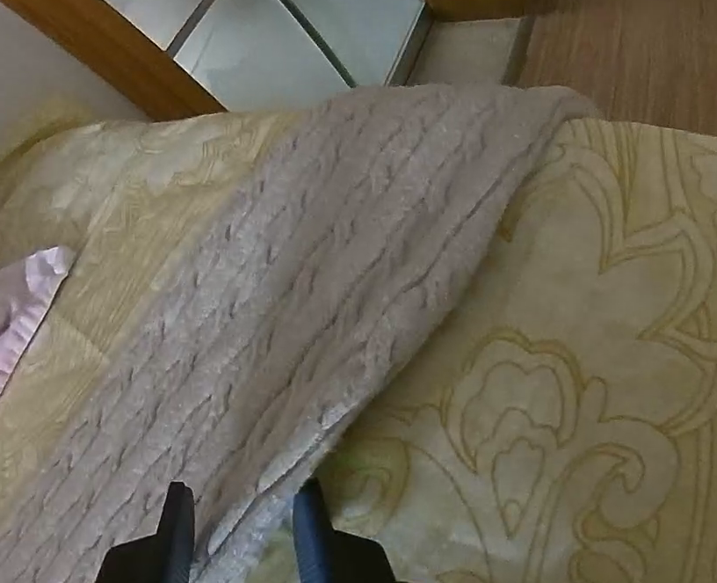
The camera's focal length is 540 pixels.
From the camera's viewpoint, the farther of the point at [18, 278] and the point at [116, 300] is the point at [18, 278].
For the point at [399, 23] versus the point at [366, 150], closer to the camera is the point at [366, 150].
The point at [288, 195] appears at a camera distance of 16.3 cm.
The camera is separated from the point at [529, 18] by 124.0 cm.
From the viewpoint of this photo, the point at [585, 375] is 10.5 cm away.
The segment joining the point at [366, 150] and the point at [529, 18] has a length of 135.7 cm.
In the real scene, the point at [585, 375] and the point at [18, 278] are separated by 26.9 cm, point to point.
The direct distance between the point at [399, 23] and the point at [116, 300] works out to 134.3 cm.
